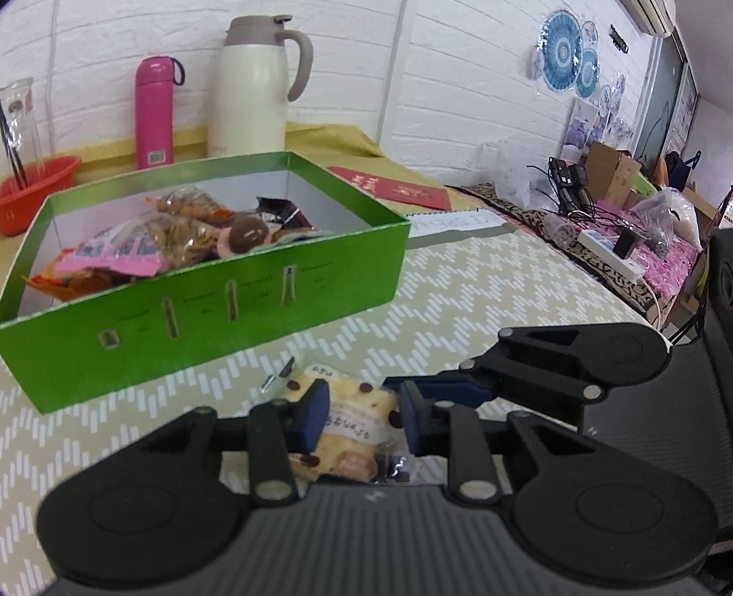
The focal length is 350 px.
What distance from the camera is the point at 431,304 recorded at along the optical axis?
0.287 metres

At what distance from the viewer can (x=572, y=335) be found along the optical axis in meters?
0.144

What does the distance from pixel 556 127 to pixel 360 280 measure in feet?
4.053

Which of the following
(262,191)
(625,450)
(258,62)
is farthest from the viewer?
(258,62)

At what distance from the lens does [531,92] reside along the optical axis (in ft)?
2.874

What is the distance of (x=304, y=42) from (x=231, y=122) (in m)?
0.161

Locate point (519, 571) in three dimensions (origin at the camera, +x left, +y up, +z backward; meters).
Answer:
(-0.022, -0.041, -0.036)

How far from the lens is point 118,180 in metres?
0.265

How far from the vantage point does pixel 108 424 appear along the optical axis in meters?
0.149

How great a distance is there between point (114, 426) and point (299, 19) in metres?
0.667

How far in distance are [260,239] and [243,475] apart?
140 mm

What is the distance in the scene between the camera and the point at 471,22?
2.091 ft

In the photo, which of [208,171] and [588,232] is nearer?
[208,171]

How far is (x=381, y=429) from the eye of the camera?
0.137m

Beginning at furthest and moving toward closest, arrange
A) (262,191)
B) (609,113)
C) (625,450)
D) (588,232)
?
1. (609,113)
2. (588,232)
3. (262,191)
4. (625,450)

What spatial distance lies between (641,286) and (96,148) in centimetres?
112.1

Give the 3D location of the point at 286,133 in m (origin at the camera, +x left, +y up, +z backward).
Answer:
(0.152, 0.310, -0.595)

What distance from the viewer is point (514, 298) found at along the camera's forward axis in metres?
0.316

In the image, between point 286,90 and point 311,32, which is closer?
point 286,90

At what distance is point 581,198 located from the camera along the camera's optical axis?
39.02 inches

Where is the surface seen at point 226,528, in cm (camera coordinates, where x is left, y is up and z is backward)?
(2.4, -3.8, -4.5)

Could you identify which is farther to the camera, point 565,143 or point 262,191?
point 565,143

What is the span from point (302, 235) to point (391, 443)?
5.25 inches
